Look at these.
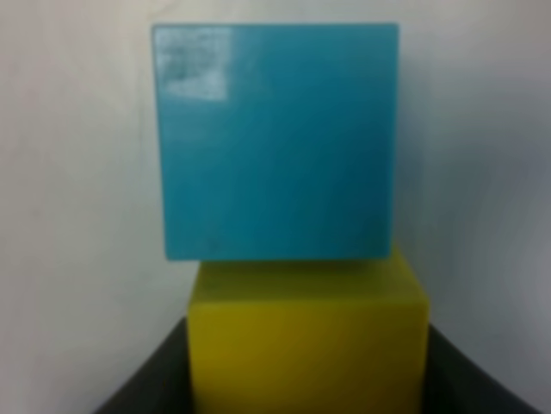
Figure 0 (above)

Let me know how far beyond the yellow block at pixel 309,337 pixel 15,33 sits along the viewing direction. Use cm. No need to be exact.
4 cm
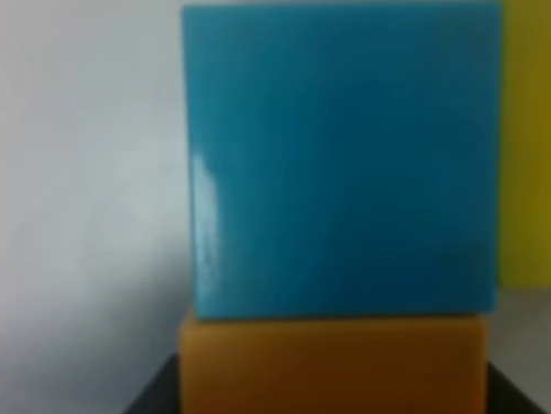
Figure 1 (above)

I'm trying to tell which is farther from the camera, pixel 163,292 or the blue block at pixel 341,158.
Pixel 163,292
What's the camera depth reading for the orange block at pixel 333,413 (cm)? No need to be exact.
10 cm
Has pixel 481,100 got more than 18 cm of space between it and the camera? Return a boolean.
False
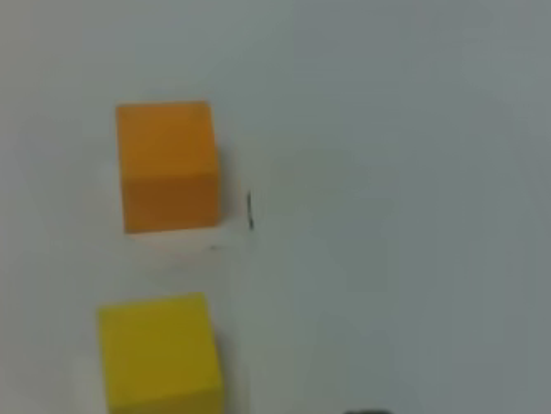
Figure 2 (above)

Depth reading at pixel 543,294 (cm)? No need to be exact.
45 cm
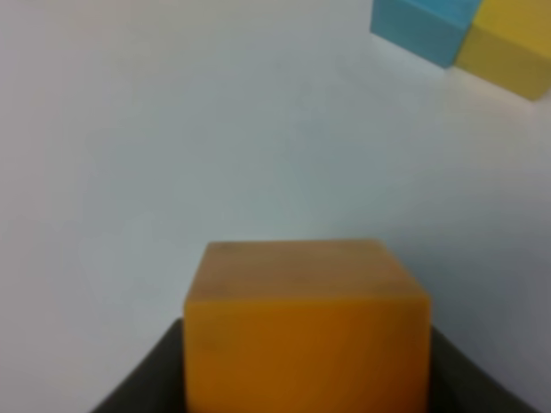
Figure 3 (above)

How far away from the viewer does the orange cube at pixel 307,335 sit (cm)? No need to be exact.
9 cm
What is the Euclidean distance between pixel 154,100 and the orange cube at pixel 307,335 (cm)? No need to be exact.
20 cm
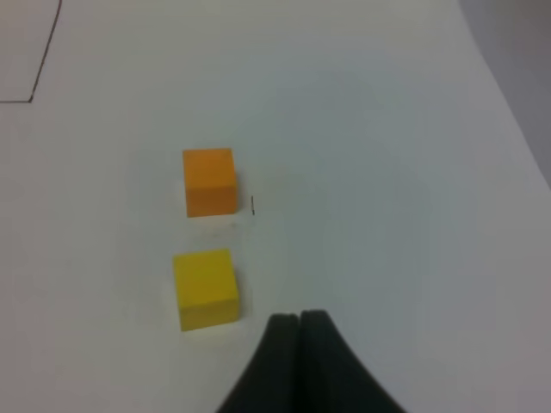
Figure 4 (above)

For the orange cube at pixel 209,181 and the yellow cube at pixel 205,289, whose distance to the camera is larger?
The orange cube
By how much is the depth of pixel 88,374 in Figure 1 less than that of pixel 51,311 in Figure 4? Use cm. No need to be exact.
27 cm
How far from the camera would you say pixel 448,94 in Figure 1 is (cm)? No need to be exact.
9 cm
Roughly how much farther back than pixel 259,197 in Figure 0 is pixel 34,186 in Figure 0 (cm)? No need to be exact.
4 cm
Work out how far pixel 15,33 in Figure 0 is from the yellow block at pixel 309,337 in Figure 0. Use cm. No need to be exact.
10 cm
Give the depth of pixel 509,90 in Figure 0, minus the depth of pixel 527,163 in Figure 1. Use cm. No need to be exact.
4 cm
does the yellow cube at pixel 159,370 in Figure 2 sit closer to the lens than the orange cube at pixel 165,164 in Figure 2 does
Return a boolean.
True
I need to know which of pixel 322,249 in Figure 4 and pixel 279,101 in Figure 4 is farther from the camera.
Pixel 279,101 in Figure 4
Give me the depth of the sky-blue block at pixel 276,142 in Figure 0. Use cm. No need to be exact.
9 cm
